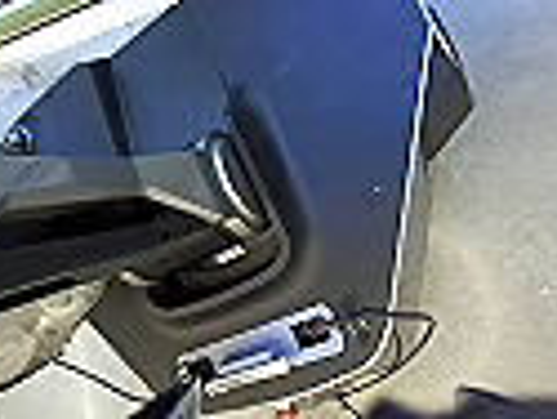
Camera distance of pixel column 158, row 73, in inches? ~24 inches
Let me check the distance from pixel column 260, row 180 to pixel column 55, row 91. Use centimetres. ~43 centimetres
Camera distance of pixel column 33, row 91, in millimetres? ~907 millimetres
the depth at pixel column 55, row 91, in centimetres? ~65 centimetres
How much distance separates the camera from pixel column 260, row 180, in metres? ~0.44 metres
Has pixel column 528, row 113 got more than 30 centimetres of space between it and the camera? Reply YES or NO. YES
